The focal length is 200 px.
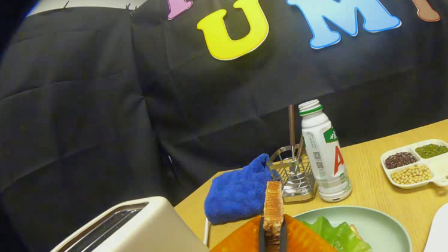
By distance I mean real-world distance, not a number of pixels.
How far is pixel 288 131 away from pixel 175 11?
0.899m

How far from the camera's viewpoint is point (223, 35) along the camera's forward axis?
0.721 m

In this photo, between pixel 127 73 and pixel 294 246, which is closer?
pixel 294 246

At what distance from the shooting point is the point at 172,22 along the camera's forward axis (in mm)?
854

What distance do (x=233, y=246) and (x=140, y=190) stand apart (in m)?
0.880

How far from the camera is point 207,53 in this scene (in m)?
0.767

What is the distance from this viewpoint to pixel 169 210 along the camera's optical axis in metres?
0.173

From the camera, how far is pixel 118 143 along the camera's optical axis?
821 millimetres

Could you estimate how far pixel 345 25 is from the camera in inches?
18.34

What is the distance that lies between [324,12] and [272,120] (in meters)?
0.489

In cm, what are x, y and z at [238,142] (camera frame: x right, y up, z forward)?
(5.8, -7.4, 76.6)

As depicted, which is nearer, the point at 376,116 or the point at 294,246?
the point at 294,246

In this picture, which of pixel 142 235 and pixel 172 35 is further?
pixel 172 35

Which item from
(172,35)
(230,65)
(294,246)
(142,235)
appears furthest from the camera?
(172,35)

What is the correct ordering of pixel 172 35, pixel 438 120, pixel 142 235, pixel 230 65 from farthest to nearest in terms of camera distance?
pixel 172 35 > pixel 230 65 > pixel 438 120 > pixel 142 235

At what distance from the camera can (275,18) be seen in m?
0.596

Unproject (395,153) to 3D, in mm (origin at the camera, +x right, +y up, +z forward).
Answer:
(358, -61, 293)

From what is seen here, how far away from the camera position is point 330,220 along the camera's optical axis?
20.7cm

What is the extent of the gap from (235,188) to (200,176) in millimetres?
576

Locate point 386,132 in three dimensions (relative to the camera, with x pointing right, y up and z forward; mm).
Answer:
(508, -15, 466)

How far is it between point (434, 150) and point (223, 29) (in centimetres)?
82.9

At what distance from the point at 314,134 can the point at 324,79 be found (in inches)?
14.80

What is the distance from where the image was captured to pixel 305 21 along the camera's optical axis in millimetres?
543
